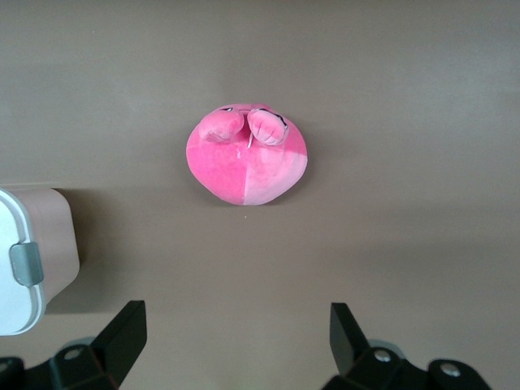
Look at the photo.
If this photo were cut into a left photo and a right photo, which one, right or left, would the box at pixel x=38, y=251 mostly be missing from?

right

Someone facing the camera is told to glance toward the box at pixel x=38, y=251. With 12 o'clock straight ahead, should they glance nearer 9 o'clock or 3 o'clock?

3 o'clock

